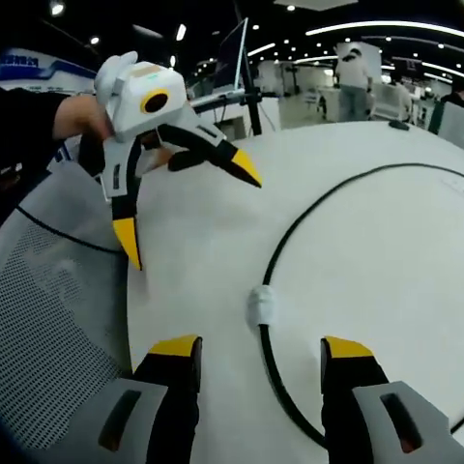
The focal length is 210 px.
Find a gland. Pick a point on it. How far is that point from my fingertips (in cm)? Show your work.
Where the fingertips would meet: pixel (258, 332), depth ≈ 12.5 cm
Gland: pixel (259, 305), depth ≈ 15.8 cm
Ahead = object depth − fingertip depth = 15.8 − 12.5 = 3.3 cm
Right of the fingertips ≈ 0.2 cm
Down from the fingertips ≈ -0.8 cm
Total distance = √(ahead² + right² + down²) = √(3.3² + 0.2² + (-0.8)²) = 3.4 cm
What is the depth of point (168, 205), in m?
0.322
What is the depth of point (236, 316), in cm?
16.3
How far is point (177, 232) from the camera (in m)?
0.261
